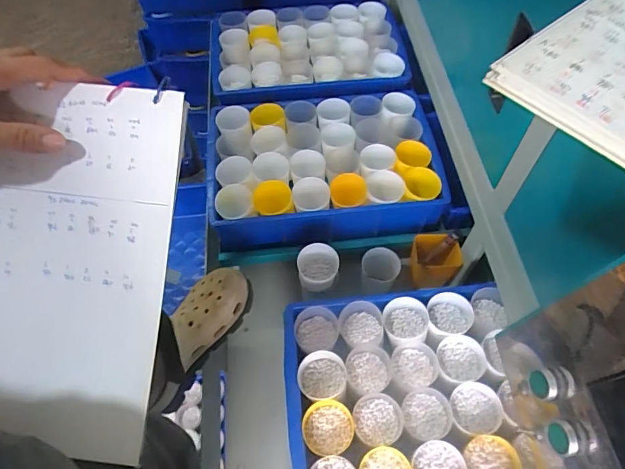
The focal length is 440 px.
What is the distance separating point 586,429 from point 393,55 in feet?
2.490

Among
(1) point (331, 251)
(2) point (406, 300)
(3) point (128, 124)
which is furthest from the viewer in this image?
(1) point (331, 251)

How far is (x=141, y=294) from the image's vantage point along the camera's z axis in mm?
352

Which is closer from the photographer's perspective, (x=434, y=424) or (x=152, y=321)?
(x=152, y=321)

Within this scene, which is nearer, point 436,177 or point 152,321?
point 152,321

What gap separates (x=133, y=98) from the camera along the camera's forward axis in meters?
0.343

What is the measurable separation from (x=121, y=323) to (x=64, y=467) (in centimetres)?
10.7

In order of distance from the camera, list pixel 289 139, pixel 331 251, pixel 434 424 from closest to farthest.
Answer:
pixel 434 424 < pixel 331 251 < pixel 289 139

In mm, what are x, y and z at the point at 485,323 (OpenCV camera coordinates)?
(248, 127, 628)

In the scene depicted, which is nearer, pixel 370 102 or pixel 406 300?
pixel 406 300

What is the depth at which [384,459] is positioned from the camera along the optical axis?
0.537 m

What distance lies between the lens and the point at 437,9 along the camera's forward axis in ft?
2.552

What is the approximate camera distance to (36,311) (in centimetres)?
35.9

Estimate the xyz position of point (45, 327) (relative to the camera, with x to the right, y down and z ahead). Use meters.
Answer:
(-0.215, 0.075, 0.358)

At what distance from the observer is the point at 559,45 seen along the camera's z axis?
0.251 metres

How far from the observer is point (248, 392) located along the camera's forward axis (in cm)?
73.8

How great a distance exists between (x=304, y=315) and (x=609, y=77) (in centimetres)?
47.3

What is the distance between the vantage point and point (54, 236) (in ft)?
1.169

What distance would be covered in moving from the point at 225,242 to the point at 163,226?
1.309 feet

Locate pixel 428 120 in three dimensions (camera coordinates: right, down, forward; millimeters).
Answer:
(221, -218, 833)

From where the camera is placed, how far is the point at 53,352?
0.356 m

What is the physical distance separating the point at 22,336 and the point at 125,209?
134 millimetres

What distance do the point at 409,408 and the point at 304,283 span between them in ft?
0.758
